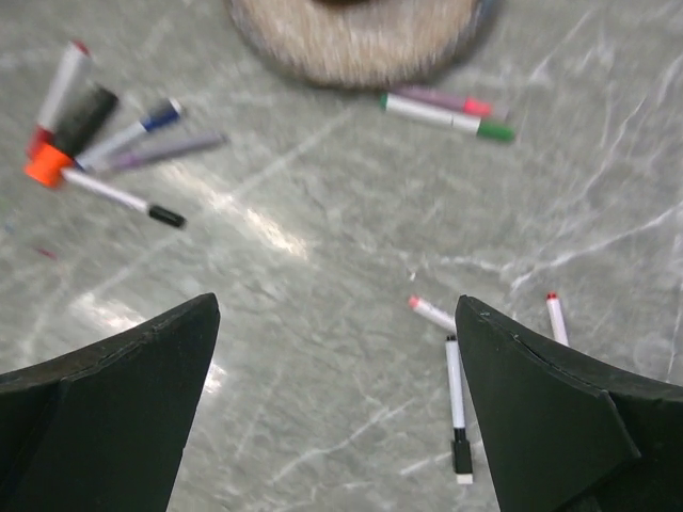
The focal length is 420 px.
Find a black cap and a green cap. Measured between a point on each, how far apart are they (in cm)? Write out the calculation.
Black cap: at (83, 120), depth ≈ 38.4 cm
Green cap: at (492, 130), depth ≈ 37.9 cm
Gap in the image plane ≈ 37.5 cm
Depth gap = 38.4 - 37.9 = 0.5 cm
Straight-line distance = √(gap in the image plane² + depth gap²) = √(37.5² + 0.5²) = 37.5 cm
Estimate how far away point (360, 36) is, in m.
0.399
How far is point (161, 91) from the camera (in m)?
0.403
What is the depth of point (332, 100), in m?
0.396
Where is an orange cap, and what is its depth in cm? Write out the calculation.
Position in the image: (48, 162)
Edges: (38, 182), (58, 150)
Apparent span = √((58 - 38)² + (182 - 150)²) = 38 px
Real span ≈ 3.3 cm
Depth = focal length · real span / apparent span = 420 · 3.3 / 38 = 36.5 cm
